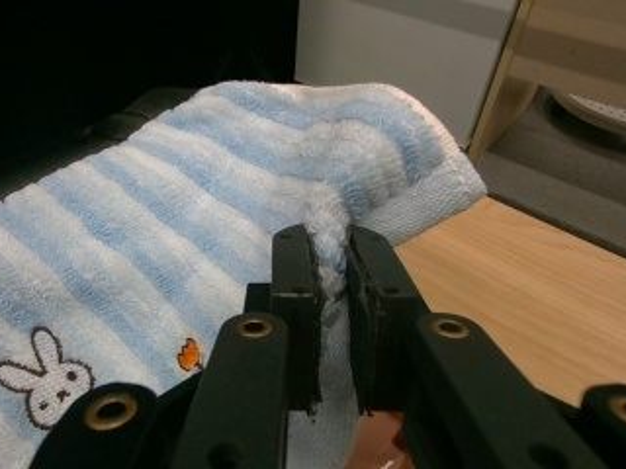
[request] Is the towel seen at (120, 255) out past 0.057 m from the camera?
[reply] yes
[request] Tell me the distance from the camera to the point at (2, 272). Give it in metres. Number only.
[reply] 0.105
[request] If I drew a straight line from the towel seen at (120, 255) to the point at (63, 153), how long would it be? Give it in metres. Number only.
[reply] 1.426
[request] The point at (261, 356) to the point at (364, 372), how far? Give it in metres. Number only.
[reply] 0.027
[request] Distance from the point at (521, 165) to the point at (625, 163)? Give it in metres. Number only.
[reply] 0.353
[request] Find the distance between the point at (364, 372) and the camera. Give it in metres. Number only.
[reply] 0.081
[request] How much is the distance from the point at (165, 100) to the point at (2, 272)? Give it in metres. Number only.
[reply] 1.467
